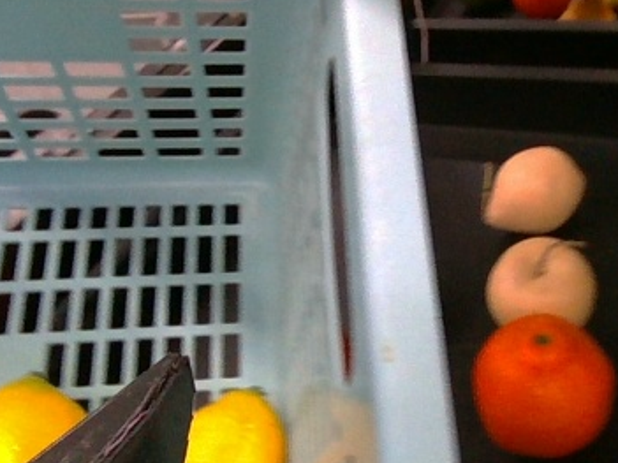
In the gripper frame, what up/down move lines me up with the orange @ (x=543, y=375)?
0.251 metres down

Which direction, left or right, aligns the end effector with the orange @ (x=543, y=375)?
Right

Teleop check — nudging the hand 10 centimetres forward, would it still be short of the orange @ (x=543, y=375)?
Yes

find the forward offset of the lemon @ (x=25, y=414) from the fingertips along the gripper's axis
About 0.136 metres

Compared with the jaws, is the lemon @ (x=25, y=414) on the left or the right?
Left

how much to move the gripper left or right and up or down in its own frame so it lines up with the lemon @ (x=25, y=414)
0.171 metres left and 0.144 metres down

